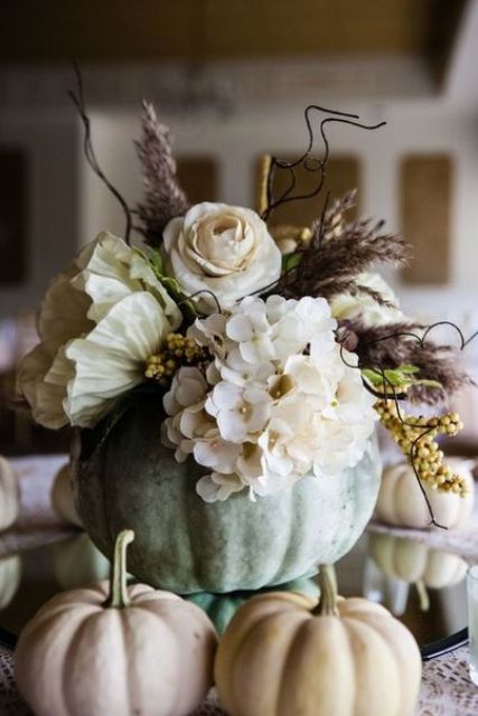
**Question:** Set the gripper width for the white mini pumpkin at pixel (115, 651): how wide is it? Tell me briefly.
**Answer:** The white mini pumpkin at pixel (115, 651): about 114 mm.

**Question:** For a two-finger grasp, how wide is the ruffled white flower at pixel (270, 399)? Tell me briefly.
**Answer:** About 137 mm.

**Question:** How do the pale green pumpkin at pixel (212, 528) and the white mini pumpkin at pixel (115, 651) compare, which is closer to the camera? Answer in a sentence.
**Answer:** It looks like the white mini pumpkin is nearer.

**Question:** distance from camera to the white peony bloom at pixel (94, 335)? Answer in a sentence.
**Answer:** It's roughly 794 mm from the lens.

**Question:** Distance of the ruffled white flower at pixel (270, 399) from the lens? Tell me briefly.
**Answer:** About 756 mm.

**Question:** Tell me the actual length of the pale green pumpkin at pixel (212, 528). Answer in a sentence.
**Answer:** That's around 197 mm.

**Question:** Quick one: depth of the floral centerpiece arrangement at pixel (235, 380)? Tell me briefly.
**Answer:** Maybe 761 mm.

